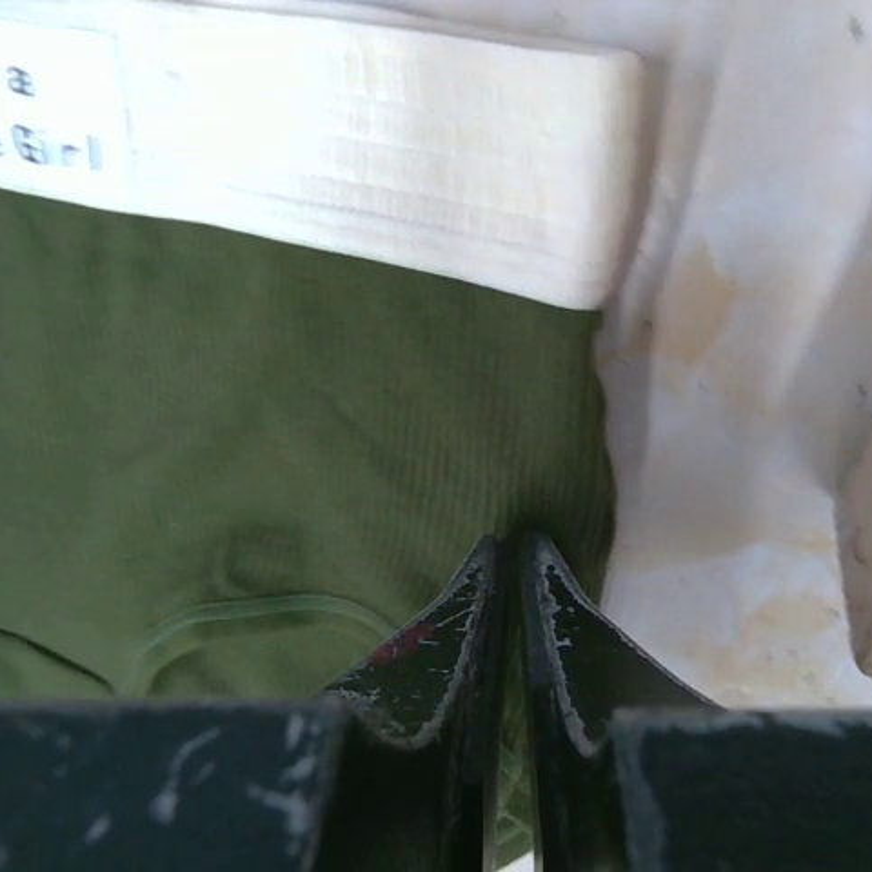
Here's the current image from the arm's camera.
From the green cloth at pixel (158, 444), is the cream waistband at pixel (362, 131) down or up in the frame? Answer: up
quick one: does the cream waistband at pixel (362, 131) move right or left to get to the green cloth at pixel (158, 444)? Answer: left
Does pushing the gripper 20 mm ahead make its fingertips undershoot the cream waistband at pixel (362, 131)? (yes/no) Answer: Yes.
